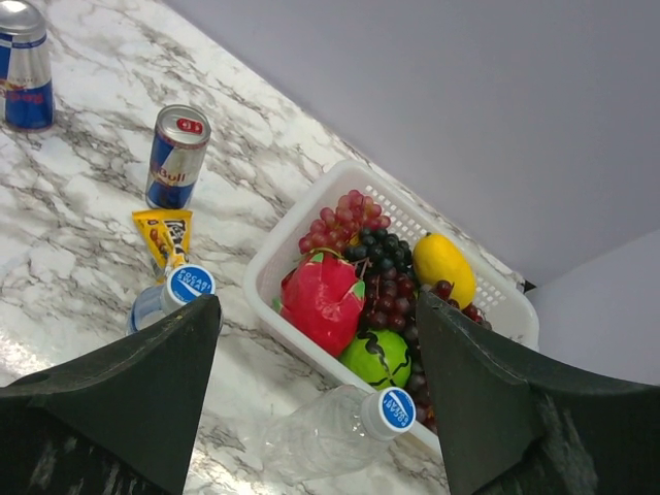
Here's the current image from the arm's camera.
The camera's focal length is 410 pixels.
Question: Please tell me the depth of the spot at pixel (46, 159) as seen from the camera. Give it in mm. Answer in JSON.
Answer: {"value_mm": 456}

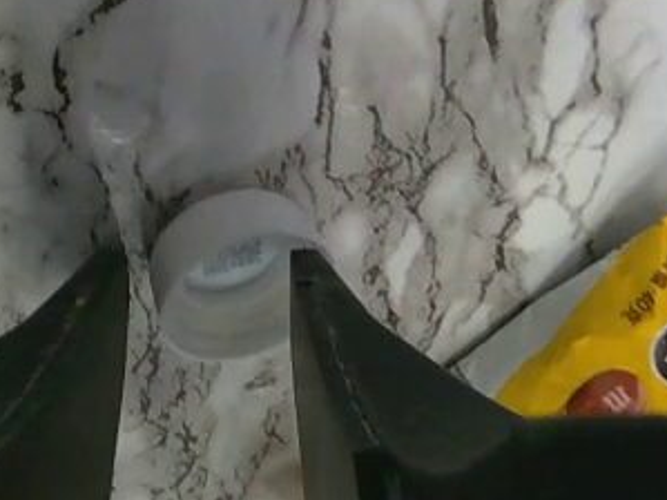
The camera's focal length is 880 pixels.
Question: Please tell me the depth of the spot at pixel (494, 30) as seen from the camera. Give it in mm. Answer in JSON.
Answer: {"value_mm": 140}

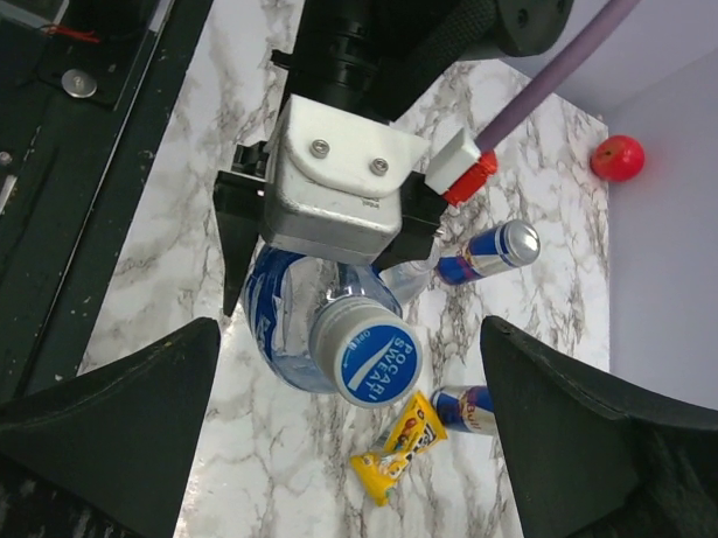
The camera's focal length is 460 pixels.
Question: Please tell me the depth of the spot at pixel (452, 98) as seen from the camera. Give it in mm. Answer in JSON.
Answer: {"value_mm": 689}

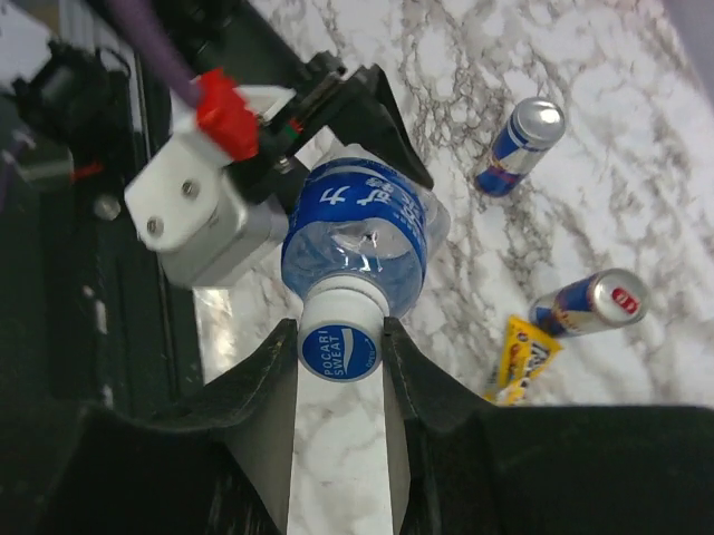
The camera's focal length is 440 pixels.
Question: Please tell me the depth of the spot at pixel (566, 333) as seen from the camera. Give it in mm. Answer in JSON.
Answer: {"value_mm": 449}

